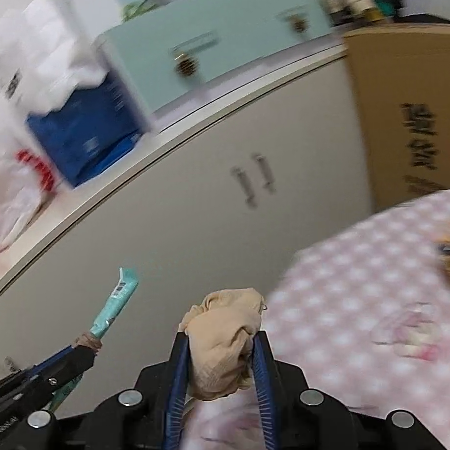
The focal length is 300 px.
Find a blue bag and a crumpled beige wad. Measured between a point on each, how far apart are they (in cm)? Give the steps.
Blue bag: at (82, 134), depth ≈ 59.8 cm
Crumpled beige wad: at (225, 341), depth ≈ 11.6 cm
Gap across the image ≈ 45.9 cm
Depth gap = 59.8 - 11.6 = 48.2 cm
Total distance = √(gap across the image² + depth gap²) = √(45.9² + 48.2²) = 66.6 cm
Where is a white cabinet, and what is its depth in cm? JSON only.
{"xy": [170, 208], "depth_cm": 64.2}
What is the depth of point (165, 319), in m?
0.75
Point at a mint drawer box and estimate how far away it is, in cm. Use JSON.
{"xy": [220, 55], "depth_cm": 64.2}
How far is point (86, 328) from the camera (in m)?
0.63
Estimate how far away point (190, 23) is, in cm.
56.4
